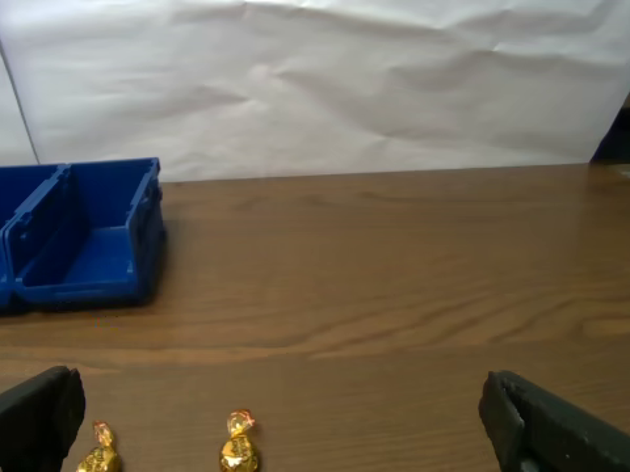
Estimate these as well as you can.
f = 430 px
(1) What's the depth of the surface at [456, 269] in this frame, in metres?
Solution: 0.428
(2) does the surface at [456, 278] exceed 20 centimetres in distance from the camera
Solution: yes
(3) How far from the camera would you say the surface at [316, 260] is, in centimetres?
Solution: 43.6
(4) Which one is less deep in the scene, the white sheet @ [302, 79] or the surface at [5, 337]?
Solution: surface at [5, 337]
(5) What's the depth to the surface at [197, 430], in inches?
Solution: 10.5
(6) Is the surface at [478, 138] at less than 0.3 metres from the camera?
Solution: no
